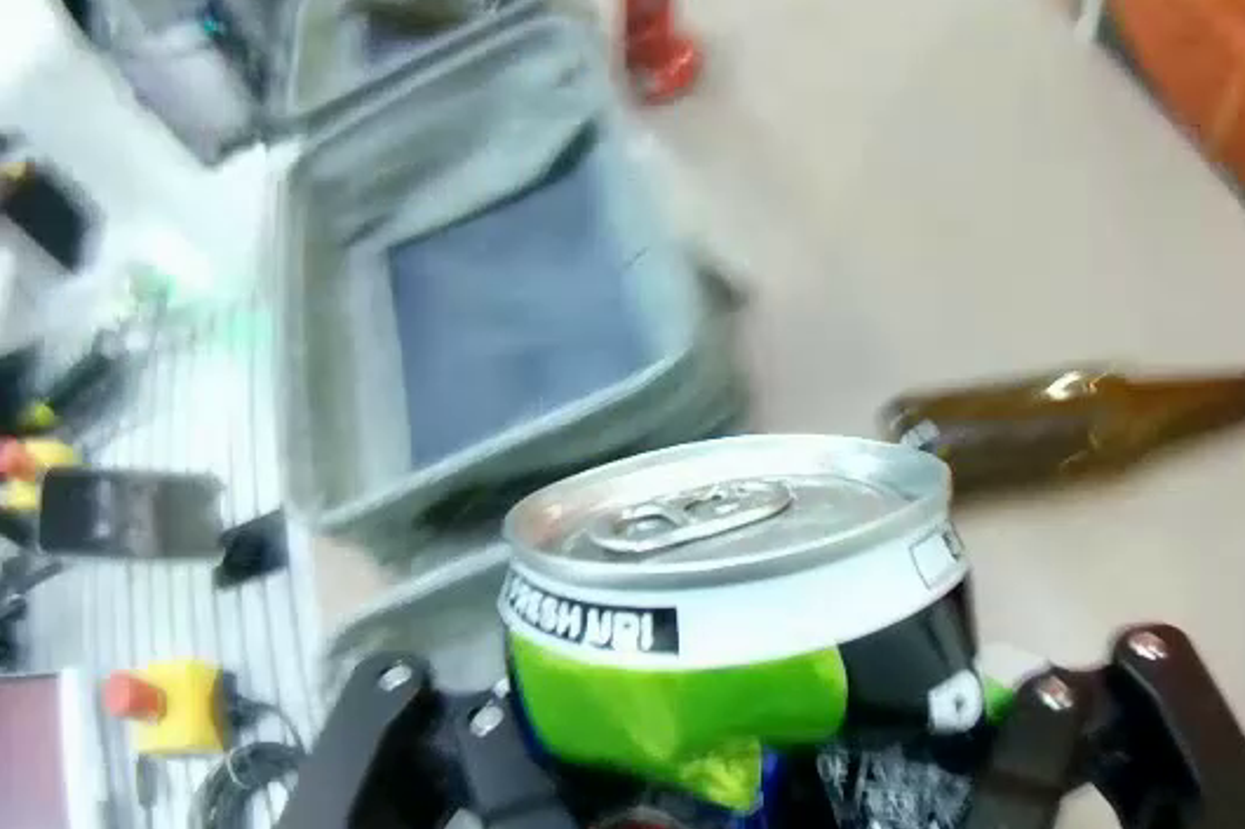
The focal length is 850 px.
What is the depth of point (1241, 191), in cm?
50.3
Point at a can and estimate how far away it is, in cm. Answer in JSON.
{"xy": [715, 602], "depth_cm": 9.5}
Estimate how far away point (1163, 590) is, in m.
0.355
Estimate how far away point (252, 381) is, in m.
0.725
